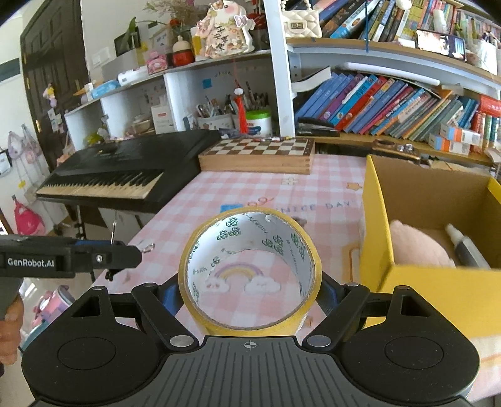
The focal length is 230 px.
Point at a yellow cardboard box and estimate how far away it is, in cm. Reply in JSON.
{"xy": [426, 199], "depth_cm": 28.9}
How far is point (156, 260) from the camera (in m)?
0.343
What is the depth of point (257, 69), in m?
0.776
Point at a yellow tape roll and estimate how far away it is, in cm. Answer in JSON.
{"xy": [239, 229], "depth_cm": 14.7}
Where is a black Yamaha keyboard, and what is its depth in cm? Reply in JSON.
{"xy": [138, 174], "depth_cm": 61.7}
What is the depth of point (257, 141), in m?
0.616
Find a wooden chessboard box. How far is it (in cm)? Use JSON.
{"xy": [237, 154], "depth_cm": 55.0}
